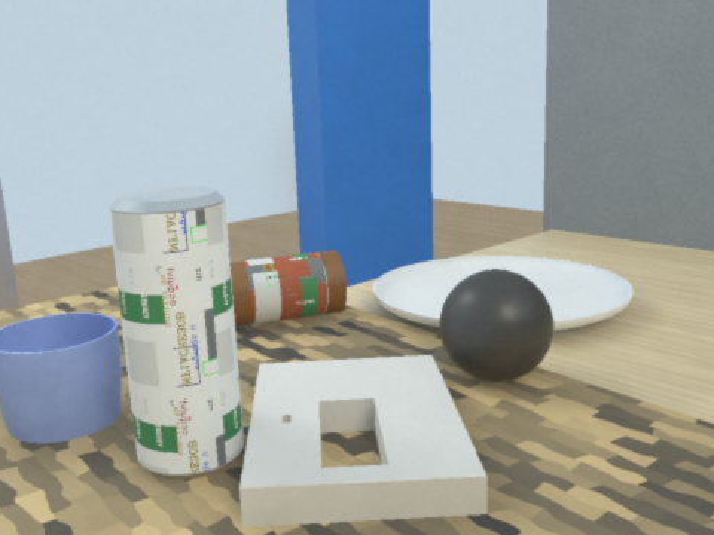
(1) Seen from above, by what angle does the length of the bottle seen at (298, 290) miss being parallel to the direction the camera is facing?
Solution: 71 deg.
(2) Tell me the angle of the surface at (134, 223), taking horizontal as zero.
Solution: 90 deg.
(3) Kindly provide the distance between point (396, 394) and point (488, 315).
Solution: 7.1 cm.
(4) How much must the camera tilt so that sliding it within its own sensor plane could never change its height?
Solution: 76 deg.
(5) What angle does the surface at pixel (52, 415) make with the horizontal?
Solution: 83 deg.
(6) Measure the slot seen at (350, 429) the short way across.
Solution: 2.9 cm.
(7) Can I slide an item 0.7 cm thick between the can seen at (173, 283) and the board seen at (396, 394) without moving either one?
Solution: No.
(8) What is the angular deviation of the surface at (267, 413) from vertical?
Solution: 90 deg.
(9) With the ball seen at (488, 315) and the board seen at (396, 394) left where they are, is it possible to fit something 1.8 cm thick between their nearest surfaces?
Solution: No.
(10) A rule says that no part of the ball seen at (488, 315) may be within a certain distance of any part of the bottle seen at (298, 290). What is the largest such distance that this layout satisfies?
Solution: 12.1 cm.
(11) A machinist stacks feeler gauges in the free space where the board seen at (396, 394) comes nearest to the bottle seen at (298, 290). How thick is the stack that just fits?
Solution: 11.3 cm.
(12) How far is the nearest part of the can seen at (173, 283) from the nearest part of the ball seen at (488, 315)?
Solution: 13.1 cm.
